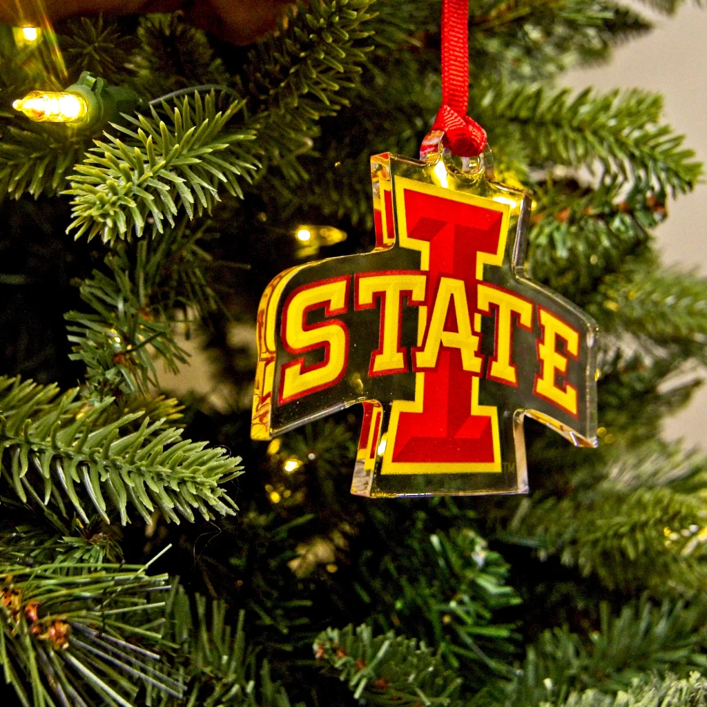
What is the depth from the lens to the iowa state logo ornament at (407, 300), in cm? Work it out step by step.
Edge pixels: (437, 132), (437, 495)
True size across the line of sight ~ 8.2 cm
Size in pixels = 495 - 132 = 363 px
Focal length ~ 2180 px
Depth = focal length * true size / size in pixels = 2180 * 8.2 / 363 = 49.2 cm
